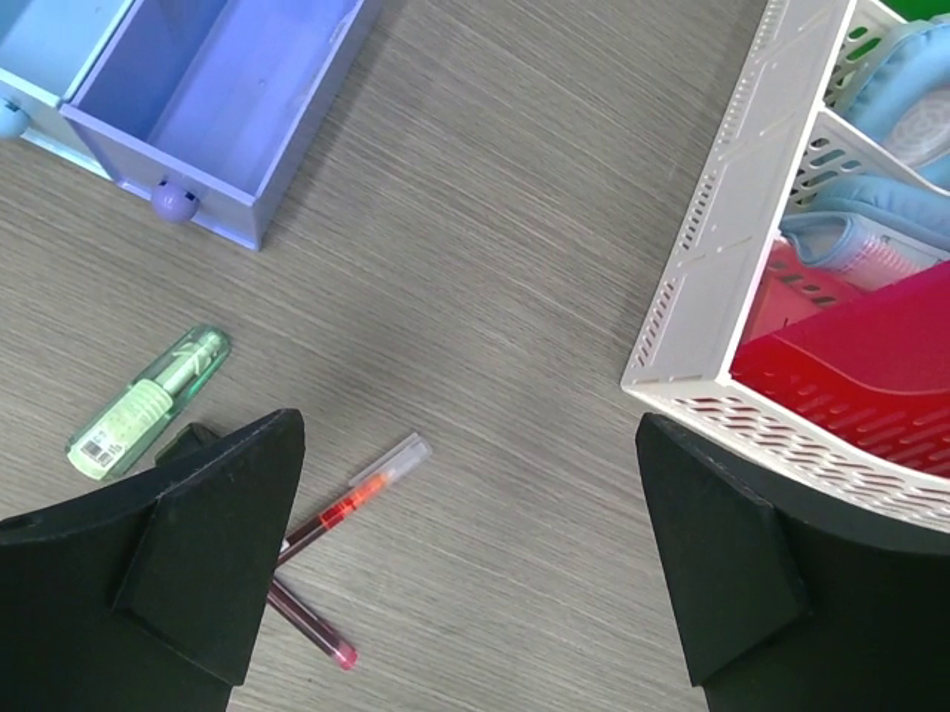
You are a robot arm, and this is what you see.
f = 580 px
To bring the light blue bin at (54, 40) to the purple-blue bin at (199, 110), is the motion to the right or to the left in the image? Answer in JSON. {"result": "right"}
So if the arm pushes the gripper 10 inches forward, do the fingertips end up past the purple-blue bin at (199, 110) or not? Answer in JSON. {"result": true}
